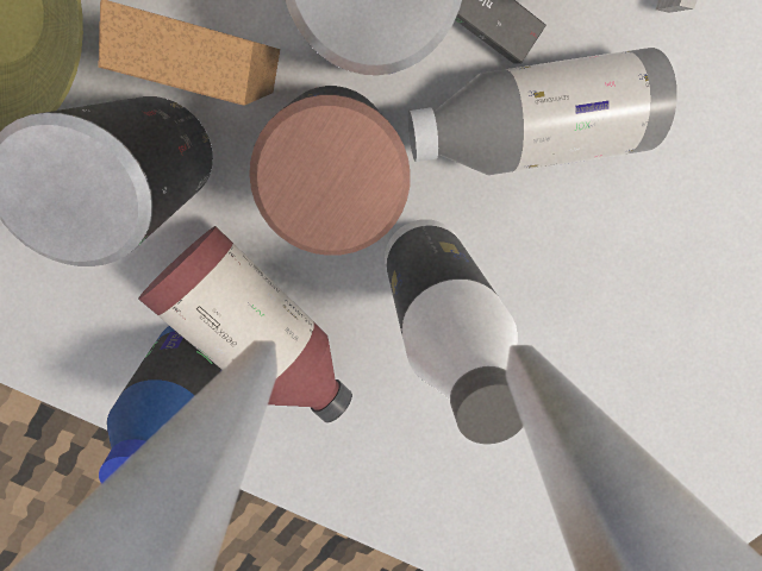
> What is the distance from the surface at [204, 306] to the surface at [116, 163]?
0.11 meters
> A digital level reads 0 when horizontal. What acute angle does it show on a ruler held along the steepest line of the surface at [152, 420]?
61 degrees
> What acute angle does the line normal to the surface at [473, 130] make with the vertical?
31 degrees
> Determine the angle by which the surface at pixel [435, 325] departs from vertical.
23 degrees
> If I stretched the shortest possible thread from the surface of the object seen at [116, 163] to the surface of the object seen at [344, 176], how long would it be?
0.04 meters
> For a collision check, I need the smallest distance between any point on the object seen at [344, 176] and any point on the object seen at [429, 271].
0.04 meters
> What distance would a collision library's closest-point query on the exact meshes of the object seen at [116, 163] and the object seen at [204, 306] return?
0.02 meters
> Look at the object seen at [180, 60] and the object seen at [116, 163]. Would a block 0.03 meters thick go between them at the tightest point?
Nope
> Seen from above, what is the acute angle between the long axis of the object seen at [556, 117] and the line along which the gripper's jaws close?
9 degrees
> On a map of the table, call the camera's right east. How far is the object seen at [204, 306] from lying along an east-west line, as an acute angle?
51 degrees
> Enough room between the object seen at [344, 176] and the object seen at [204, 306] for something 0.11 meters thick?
Nope
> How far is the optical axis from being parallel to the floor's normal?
25 degrees
